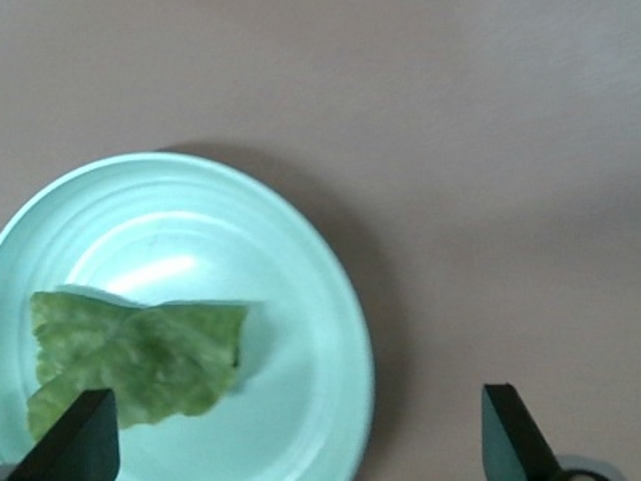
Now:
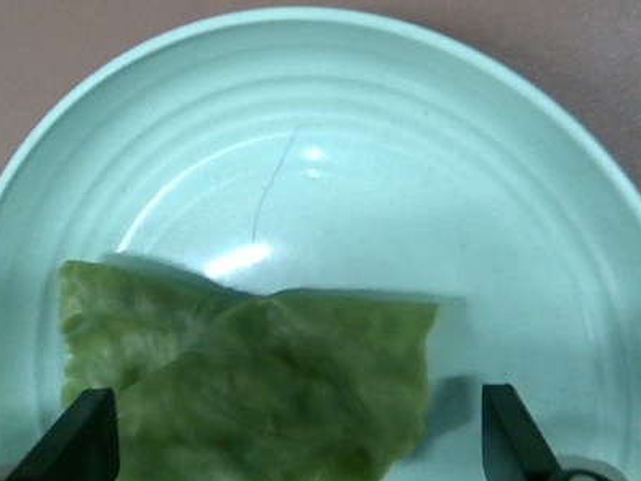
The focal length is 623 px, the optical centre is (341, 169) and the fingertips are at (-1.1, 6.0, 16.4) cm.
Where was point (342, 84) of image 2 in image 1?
[190, 186]
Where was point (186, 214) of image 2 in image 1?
[106, 260]
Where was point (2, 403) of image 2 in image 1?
out of view
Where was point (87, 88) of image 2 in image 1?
[44, 193]
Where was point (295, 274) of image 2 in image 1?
[169, 293]
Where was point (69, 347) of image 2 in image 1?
[39, 343]
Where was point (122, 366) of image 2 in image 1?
[71, 351]
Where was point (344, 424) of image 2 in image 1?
[195, 374]
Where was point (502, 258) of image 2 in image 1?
[281, 281]
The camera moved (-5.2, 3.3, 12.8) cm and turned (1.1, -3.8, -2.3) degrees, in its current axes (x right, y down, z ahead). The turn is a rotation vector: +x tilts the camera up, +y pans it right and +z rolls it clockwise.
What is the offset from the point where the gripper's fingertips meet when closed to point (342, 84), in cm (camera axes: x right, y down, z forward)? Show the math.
Same point in image 1: (190, 186)
Lens distortion: small
Without the rotation = (190, 186) rotated by (-1.1, 3.8, 2.3) degrees = (232, 192)
Disparity in x = 232 - 342 = -110 px
Pixels from centre = 232 - 341 = -109 px
Depth = (focal length * move right - pixels from centre * move ahead) / disparity = (623 * (-5.2) - (-109) * 12.8) / (-110) = (-3239.6 - (-1395.2)) / (-110) = -1844.4 / (-110) = 16.8 cm
Right of the camera = (x - centre x) * depth / focal length = (342 - 341) * 16.8 / 623 = 0.0 cm
Down from the camera = (y - centre y) * depth / focal length = (84 - 169) * 16.8 / 623 = -2.3 cm
From the fingertips = (right, down, depth) - fingertips = (0.0, -2.3, 16.8) - (-1.1, 6.0, 16.4) = (1.1, -8.3, 0.4) cm
Is that point where the fingertips would close? no
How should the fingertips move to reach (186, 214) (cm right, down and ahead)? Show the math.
Same point in image 1: (106, 260)
Lens distortion: small
Without the rotation = (106, 260) rotated by (-1.1, 3.8, 2.3) degrees = (148, 262)
Disparity in y = 262 - 214 = 48 px
Pixels from centre = 262 - 169 = 93 px
Depth = (focal length * move down - pixels from centre * move ahead) / disparity = (623 * 3.3 - 93 * 12.8) / 48 = (2055.9 - 1190.4) / 48 = 865.5 / 48 = 18.0 cm
Right of the camera = (x - centre x) * depth / focal length = (186 - 341) * 18.0 / 623 = -4.5 cm
Down from the camera = (y - centre y) * depth / focal length = (214 - 169) * 18.0 / 623 = 1.3 cm
From the fingertips = (right, down, depth) - fingertips = (-4.5, 1.3, 18.0) - (-1.1, 6.0, 16.4) = (-3.4, -4.7, 1.6) cm
Is that point where the fingertips would close? no
